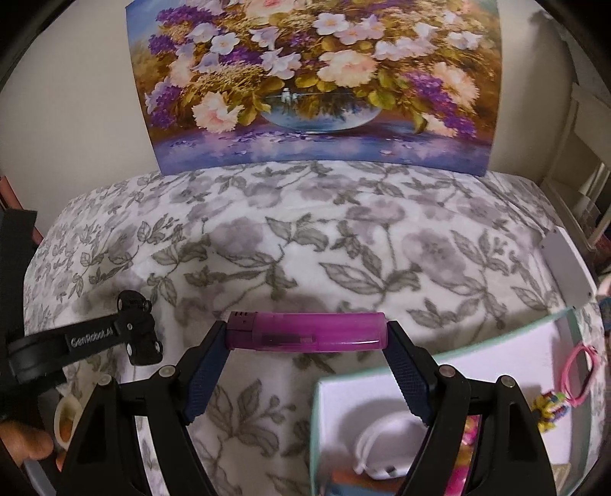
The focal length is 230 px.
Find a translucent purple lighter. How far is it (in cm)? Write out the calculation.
Location: (304, 333)
Endpoints: (306, 313), (306, 352)
Size in the image = 352 - 313 = 39 px
Physical size: about 1.9 cm
Depth = focal length * physical size / size in the image = 230 * 1.9 / 39 = 11.2 cm
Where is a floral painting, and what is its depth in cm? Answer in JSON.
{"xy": [238, 81], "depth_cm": 25.0}
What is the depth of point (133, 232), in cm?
28.4
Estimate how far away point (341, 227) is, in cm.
24.4
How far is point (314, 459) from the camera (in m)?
0.105
